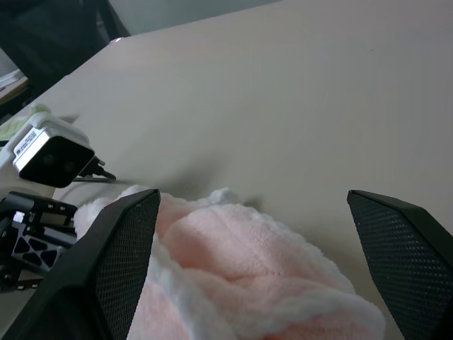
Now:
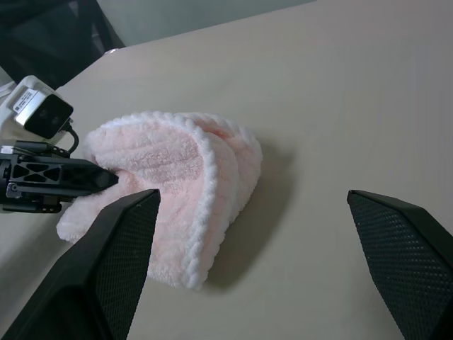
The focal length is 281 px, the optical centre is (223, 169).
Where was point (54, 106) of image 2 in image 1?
moved
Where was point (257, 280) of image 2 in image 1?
hidden
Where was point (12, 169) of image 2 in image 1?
moved
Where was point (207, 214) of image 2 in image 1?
moved
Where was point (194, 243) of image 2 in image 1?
moved
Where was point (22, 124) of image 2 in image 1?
moved
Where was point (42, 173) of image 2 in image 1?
moved
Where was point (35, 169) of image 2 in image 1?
moved
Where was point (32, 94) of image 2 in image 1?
moved
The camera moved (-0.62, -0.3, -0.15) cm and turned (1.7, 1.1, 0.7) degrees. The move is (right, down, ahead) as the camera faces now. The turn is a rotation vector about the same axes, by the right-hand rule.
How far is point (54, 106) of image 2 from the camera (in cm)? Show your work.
Same point in image 1: it moved, so can't triangulate
Depth ≈ 24.1 cm
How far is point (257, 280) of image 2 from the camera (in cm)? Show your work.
Same point in image 1: hidden, so can't triangulate
Depth ≈ 16.7 cm
